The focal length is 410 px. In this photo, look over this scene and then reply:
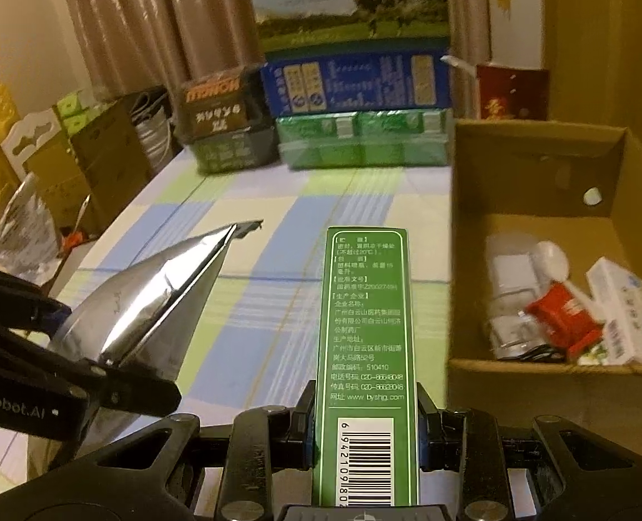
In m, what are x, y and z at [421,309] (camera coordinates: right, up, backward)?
(0.100, -0.048, -0.406)

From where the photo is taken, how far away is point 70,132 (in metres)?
1.382

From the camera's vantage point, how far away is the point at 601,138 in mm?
380

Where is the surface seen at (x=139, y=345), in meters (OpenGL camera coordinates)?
(-0.083, -0.037, -0.174)

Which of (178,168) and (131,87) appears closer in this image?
(178,168)

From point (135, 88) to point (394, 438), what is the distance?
211.0 cm

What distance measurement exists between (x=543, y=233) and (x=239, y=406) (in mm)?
392

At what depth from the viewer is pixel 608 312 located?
0.292 m

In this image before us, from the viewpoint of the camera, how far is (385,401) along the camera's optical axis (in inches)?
4.16

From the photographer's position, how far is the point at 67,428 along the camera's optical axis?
11.8 cm

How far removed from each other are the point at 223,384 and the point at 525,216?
40.4 cm

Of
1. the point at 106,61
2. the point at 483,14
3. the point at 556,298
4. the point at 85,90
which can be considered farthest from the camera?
the point at 106,61

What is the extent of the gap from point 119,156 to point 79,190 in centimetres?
23.3

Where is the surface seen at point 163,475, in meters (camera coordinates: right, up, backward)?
(-0.029, -0.037, -0.063)

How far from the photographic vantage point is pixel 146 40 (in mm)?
1540

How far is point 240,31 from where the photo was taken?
148.2 cm

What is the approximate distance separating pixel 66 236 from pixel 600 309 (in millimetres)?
1446

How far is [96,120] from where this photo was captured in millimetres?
1231

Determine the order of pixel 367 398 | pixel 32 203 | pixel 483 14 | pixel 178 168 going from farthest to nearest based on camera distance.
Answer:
pixel 483 14, pixel 32 203, pixel 178 168, pixel 367 398

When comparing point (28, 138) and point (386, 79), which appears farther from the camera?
point (28, 138)

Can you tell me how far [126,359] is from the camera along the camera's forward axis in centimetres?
17.1

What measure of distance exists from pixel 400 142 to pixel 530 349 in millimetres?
391

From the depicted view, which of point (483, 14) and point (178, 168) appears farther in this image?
point (483, 14)
